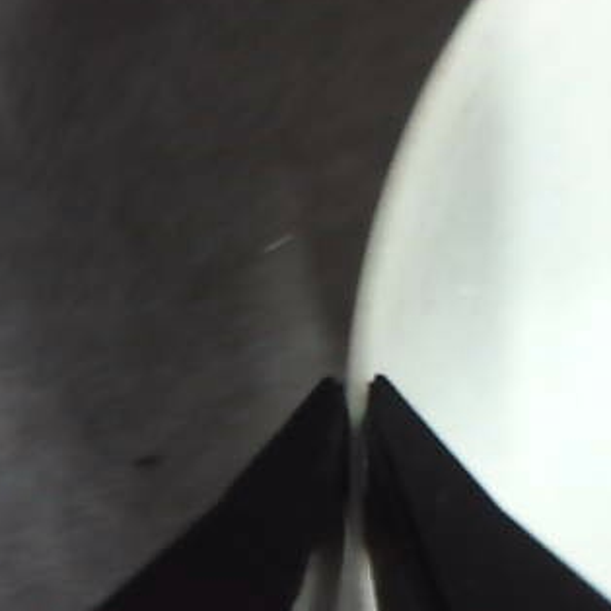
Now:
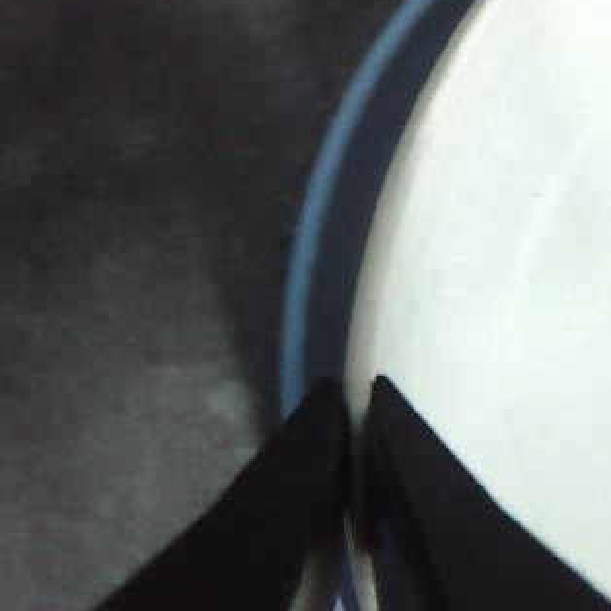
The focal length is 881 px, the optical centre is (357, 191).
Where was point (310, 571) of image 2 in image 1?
on the gripper
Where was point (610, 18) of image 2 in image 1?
out of view
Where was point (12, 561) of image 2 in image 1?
out of view
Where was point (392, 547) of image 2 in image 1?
on the gripper
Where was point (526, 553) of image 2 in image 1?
on the gripper
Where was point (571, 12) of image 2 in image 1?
out of view
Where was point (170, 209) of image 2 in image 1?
out of view
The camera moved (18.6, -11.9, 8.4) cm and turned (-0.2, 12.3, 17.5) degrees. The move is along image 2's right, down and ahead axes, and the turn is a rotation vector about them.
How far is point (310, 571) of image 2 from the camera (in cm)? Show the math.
Match in image 1: it moves with the camera, so can't triangulate
Depth by eye ≈ 8.8 cm
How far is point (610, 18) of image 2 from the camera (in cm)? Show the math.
Match in image 1: out of view, so can't triangulate
Depth by eye ≈ 14.0 cm
